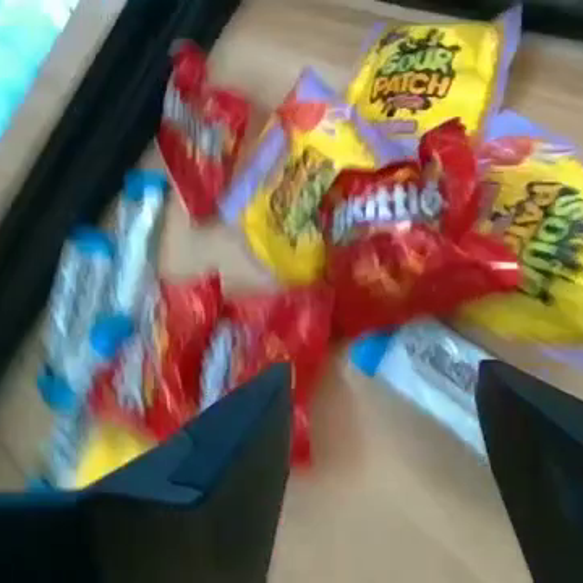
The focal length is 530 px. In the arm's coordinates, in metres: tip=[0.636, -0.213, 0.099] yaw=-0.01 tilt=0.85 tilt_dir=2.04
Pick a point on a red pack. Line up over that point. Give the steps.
Red pack: pixel (387, 240)
Spot straight below the gripper: (493, 427)
Error right in the picture ≈ -0.027 m
Error up in the picture ≈ 0.068 m
Picture right, in the arm's axes = (cos(yaw), sin(yaw)) = (cos(-0.01), sin(-0.01)) = (1.000, -0.010)
Picture up, in the arm's axes = (-sin(yaw), cos(yaw)) = (0.010, 1.000)
Move = error right · picture right + error up · picture up = -0.027 · (1.000, -0.010) + 0.068 · (0.010, 1.000) = (-0.026, 0.068) m
Goal = tip + move = (0.636, -0.213) + (-0.026, 0.068) = (0.610, -0.145) m
Distance to move = √((-0.026)² + 0.068²) = 0.073 m
Lined up before the move (within 0.02 m)? 0.073 ≥ 0.02, so no
